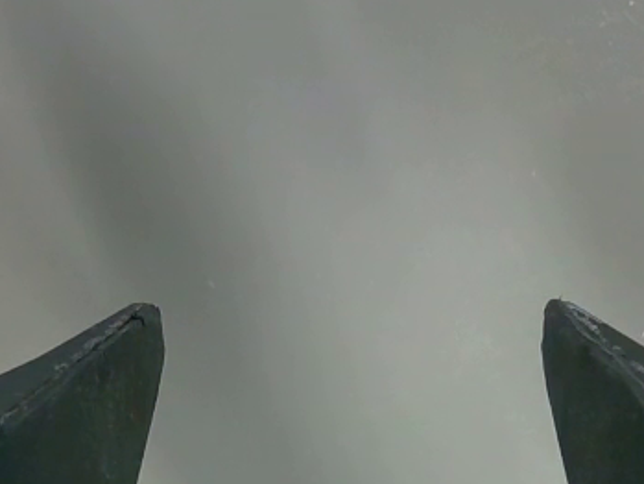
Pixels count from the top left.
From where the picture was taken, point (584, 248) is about 0.29 meters away.
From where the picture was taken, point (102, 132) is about 0.28 meters away.
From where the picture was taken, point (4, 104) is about 0.27 meters away.
